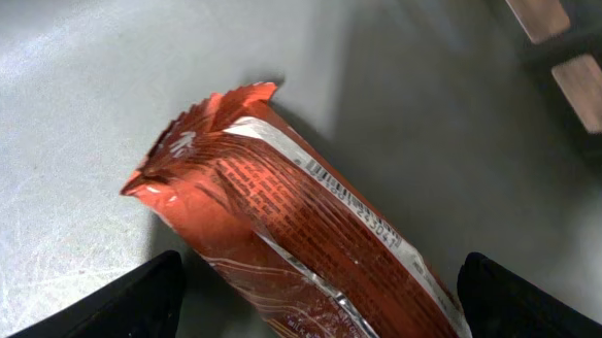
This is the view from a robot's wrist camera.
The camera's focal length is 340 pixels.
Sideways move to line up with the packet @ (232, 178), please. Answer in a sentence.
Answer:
I need to move sideways to line up with the packet @ (232, 178), and the move is 0.7 in left.
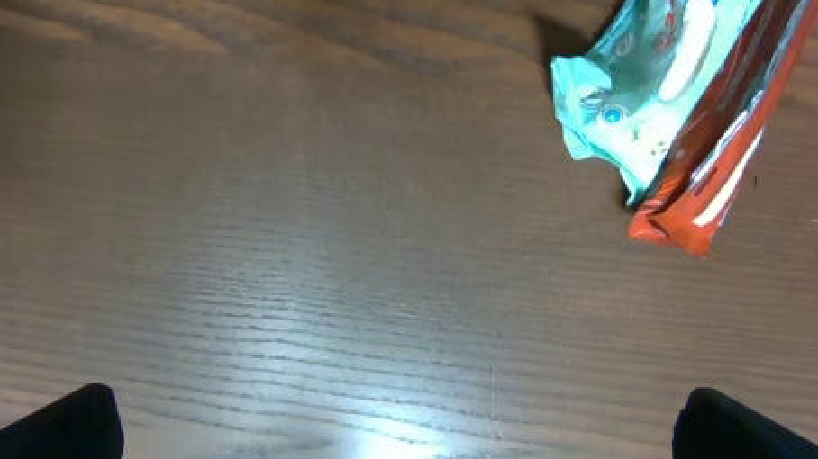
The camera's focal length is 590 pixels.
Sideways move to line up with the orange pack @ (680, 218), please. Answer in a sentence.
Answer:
I need to move sideways to line up with the orange pack @ (680, 218), and the move is 5.0 in right.
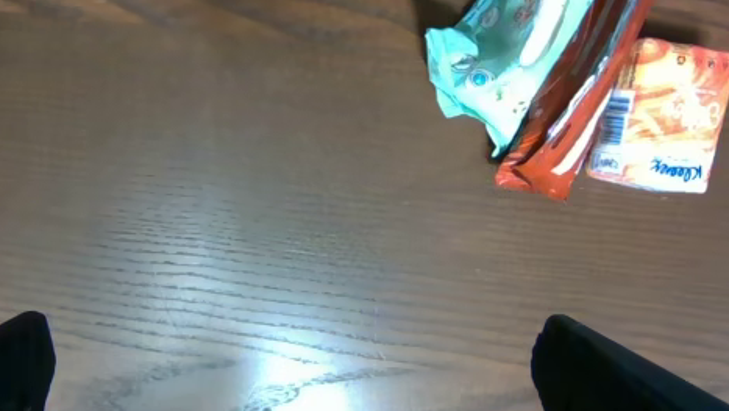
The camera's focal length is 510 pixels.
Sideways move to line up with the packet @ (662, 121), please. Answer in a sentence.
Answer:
I need to move sideways to line up with the packet @ (662, 121), and the move is 7.4 in right.
